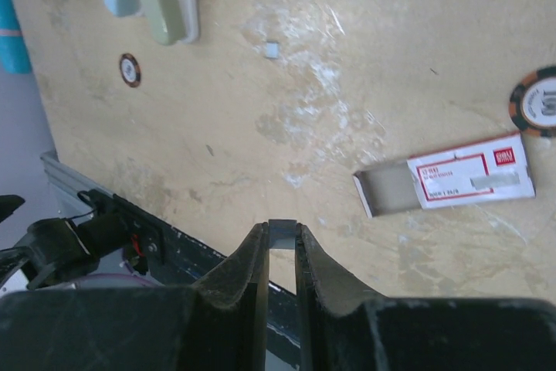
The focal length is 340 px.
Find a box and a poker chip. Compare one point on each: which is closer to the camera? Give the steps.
Box: at (473, 173), depth ≈ 21.3 cm
Poker chip: at (555, 96), depth ≈ 18.3 cm
Comparison: 18.3 < 21.3
Answer: poker chip
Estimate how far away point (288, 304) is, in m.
0.387
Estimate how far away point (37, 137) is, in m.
0.666
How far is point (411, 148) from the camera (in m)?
0.243
